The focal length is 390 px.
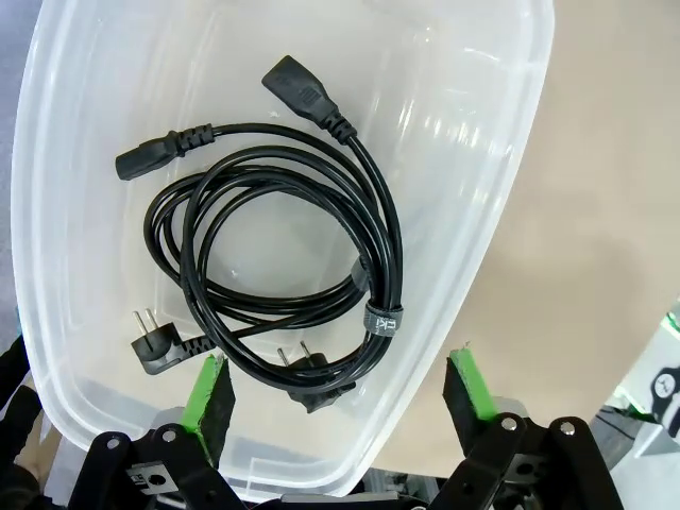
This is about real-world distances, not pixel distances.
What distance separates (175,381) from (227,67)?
0.227 metres

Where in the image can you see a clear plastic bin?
[478, 159]

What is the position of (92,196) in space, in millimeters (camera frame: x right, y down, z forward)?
(-144, -38, 192)

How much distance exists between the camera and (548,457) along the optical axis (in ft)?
0.282

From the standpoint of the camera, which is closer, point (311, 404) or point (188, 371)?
point (311, 404)

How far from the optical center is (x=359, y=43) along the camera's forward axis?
0.211 meters

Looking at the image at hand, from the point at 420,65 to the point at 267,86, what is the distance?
0.322 ft

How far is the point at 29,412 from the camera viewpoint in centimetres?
90.8

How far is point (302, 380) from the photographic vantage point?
0.221m

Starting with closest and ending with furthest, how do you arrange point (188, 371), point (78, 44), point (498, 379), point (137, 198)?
point (78, 44)
point (137, 198)
point (188, 371)
point (498, 379)

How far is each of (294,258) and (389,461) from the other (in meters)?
0.260

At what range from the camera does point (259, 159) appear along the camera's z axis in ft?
0.761

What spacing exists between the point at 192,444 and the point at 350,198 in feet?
0.502

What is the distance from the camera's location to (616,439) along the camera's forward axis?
81.89 inches

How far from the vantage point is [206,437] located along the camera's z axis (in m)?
0.102

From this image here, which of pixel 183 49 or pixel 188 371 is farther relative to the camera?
pixel 188 371

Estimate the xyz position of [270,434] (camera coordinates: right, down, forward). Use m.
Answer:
(-0.066, 0.167, 0.343)

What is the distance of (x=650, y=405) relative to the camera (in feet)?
1.458
